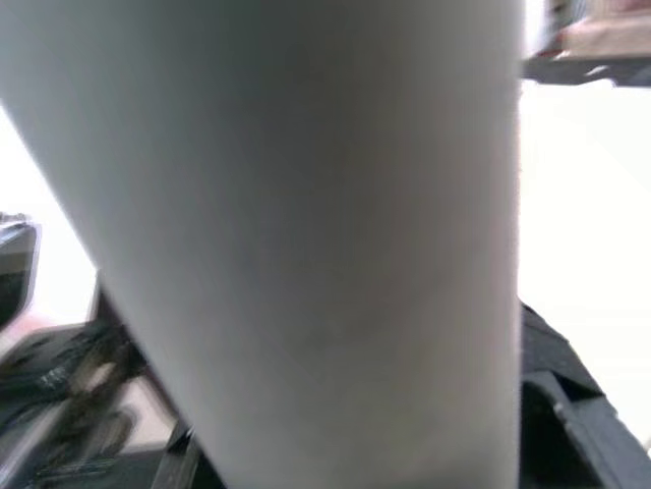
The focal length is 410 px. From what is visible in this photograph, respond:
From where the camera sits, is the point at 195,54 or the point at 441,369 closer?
the point at 195,54

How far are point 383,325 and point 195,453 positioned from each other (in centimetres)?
4.1

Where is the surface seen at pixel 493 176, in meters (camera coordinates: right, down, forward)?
(0.026, -0.010, 0.064)

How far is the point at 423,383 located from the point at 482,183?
0.036 m

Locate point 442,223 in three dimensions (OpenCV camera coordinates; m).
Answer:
(0.018, -0.002, 0.063)

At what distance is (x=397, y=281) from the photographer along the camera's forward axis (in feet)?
0.209

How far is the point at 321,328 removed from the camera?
64 mm

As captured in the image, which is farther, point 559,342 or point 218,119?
point 559,342

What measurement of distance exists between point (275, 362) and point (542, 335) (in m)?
0.052

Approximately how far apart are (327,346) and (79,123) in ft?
0.153

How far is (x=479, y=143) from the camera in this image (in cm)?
6.0

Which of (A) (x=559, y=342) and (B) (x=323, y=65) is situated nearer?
(B) (x=323, y=65)

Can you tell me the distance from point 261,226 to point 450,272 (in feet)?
0.101

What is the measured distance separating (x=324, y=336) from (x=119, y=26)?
1.96 inches

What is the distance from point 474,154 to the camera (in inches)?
2.40

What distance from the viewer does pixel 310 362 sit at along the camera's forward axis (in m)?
0.065

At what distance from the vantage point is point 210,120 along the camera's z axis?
0.052 meters

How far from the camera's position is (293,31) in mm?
51

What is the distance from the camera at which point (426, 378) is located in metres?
0.072

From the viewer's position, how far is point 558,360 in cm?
7.4

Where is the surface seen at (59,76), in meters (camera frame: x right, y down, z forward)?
(-0.033, -0.020, 0.052)
